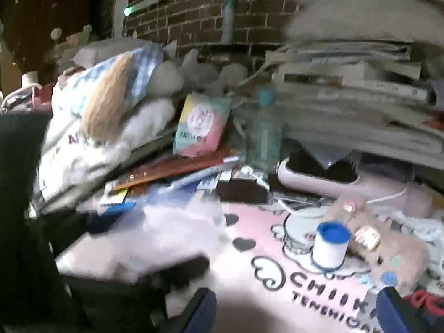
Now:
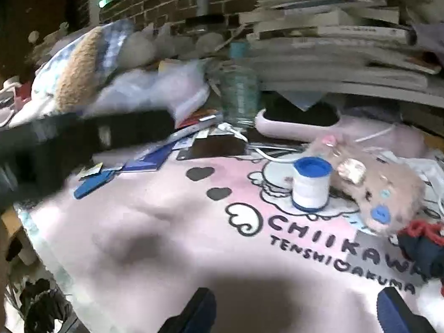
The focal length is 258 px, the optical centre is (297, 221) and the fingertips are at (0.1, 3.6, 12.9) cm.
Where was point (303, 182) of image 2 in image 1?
[324, 245]
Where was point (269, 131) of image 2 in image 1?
[290, 182]
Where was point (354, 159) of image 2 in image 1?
[370, 227]
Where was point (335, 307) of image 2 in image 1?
out of view
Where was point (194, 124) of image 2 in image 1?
[217, 165]
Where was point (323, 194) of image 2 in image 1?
[340, 256]
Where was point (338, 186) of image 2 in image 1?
[354, 249]
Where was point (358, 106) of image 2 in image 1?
[375, 162]
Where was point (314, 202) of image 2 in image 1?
[331, 262]
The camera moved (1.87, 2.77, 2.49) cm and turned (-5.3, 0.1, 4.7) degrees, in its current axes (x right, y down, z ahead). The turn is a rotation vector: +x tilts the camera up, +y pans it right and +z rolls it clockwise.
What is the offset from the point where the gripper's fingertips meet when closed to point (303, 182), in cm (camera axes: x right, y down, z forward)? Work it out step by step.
Match in image 1: (324, 245)
Lens distortion: small
With the camera's turn undone = (324, 245) rotated by (5.3, -0.1, -4.7) degrees = (324, 219)
Disparity in y = 219 - 182 = 37 px
Pixels from centre = 219 - 221 = -2 px
Depth = (focal length * move down - pixels from centre * move ahead) / disparity = (258 * 2.77 - (-2) * 2.49) / 37 = (714.66 - (-4.98)) / 37 = 719.64 / 37 = 19.4 cm
Right of the camera = (x - centre x) * depth / focal length = (303 - 297) * 19.4 / 258 = 0.5 cm
Down from the camera = (y - centre y) * depth / focal length = (182 - 221) * 19.4 / 258 = -2.9 cm
From the fingertips = (right, down, depth) - fingertips = (0.5, -2.9, 19.4) - (0.1, 3.6, 12.9) = (0.4, -6.5, 6.5) cm
Is that point where the fingertips would close? no
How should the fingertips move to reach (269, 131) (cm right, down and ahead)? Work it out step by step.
Match in image 1: (290, 182)
Lens distortion: too large to triangulate
Depth by eye ~ 27.8 cm
Right of the camera ~ -3.2 cm
Down from the camera ~ -10.2 cm
From the fingertips = (right, down, depth) - fingertips = (-3.2, -10.2, 27.8) - (0.1, 3.6, 12.9) = (-3.3, -13.8, 14.9) cm
Is that point where the fingertips would close? no
